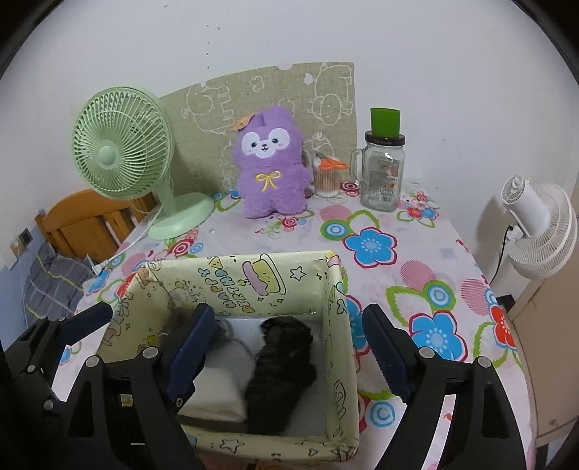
the purple plush toy at [270, 170] width: 4.7 inches.
the flowered table at [416, 260] depth (from camera): 11.1 inches.
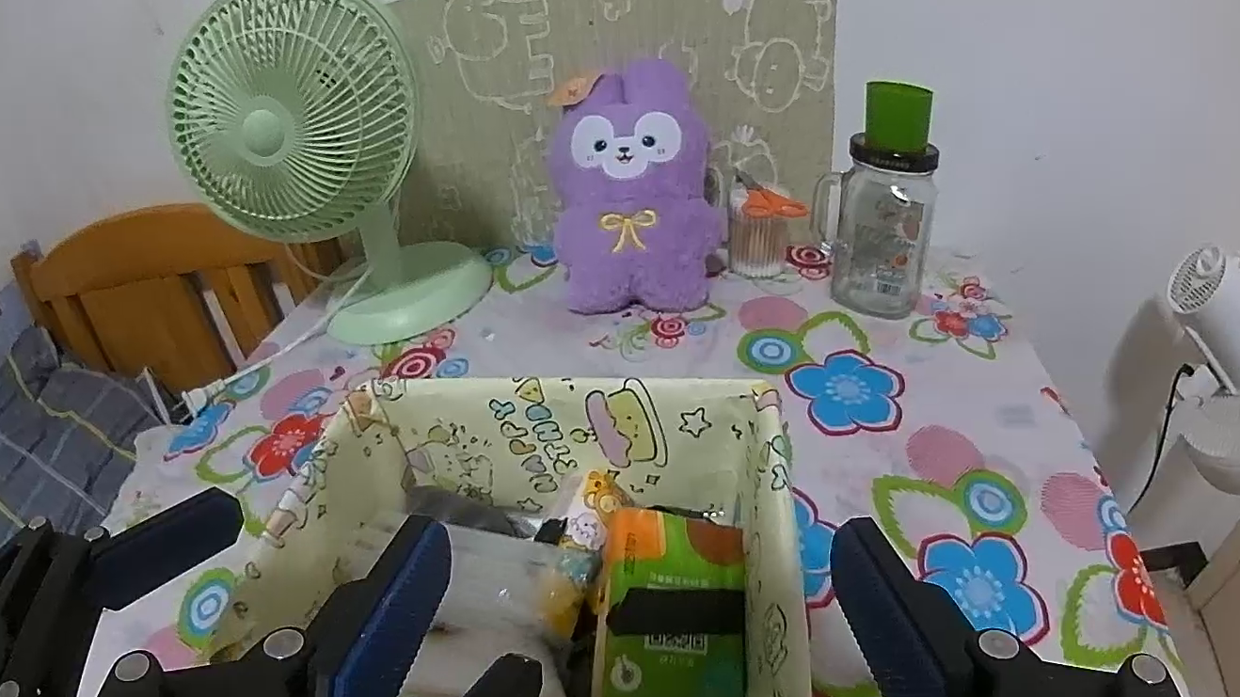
the purple plush toy at [635, 198] depth (from camera): 17.2 inches.
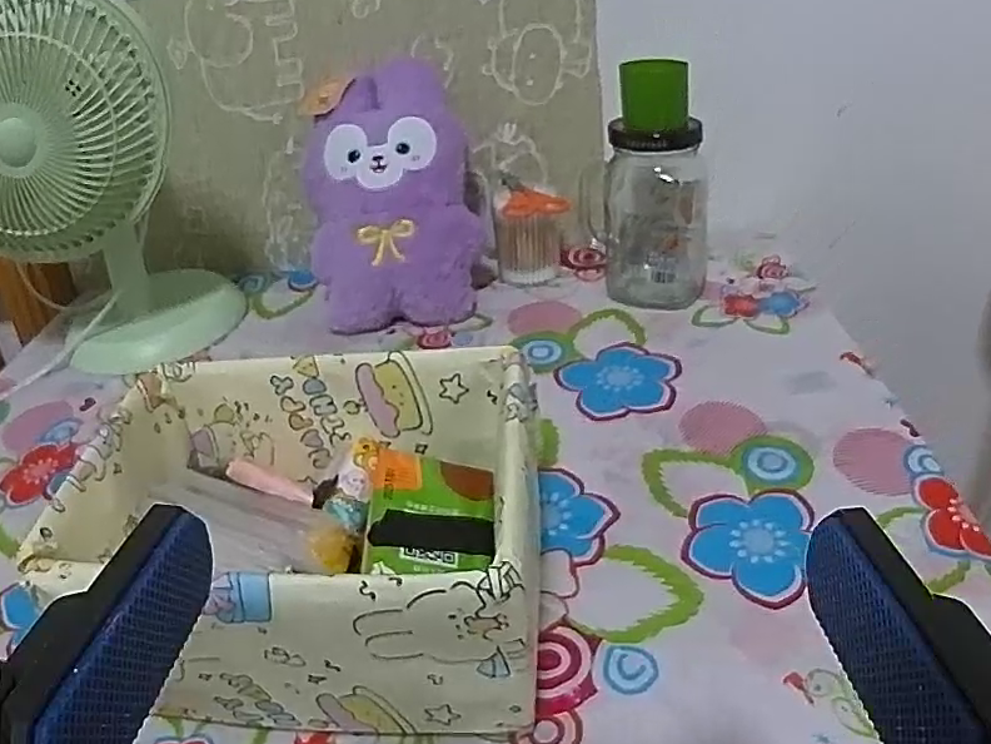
the green pack at [433, 515] depth (from camera): 11.9 inches.
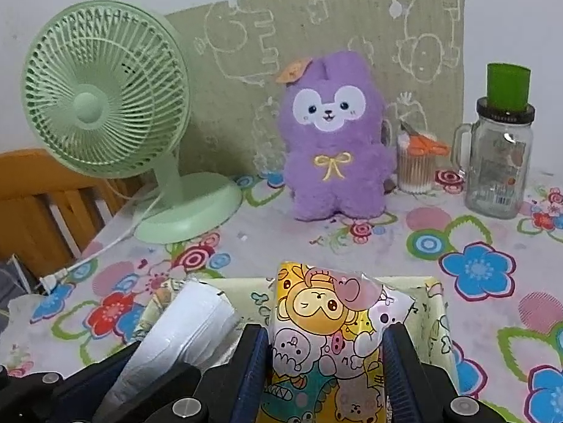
the cartoon-printed tissue pack at [327, 354] depth (from camera): 4.5 inches.
